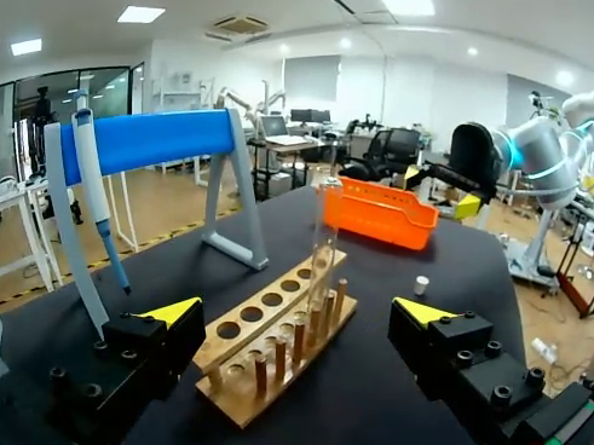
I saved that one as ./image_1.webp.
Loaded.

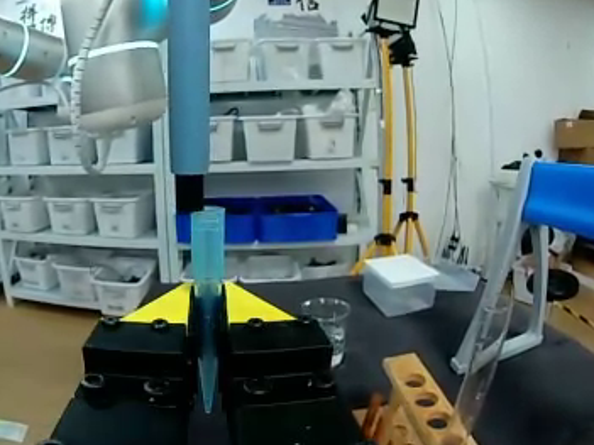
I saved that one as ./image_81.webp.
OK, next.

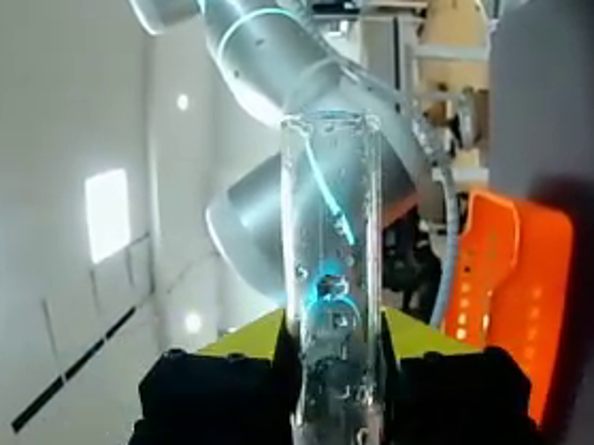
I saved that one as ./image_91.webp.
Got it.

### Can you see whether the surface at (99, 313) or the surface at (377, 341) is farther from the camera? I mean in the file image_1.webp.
Looks like the surface at (377, 341).

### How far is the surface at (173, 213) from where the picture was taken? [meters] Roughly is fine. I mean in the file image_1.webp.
2.5 m.

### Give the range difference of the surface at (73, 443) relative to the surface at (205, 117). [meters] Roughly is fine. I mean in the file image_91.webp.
Approximately -2.7 m.

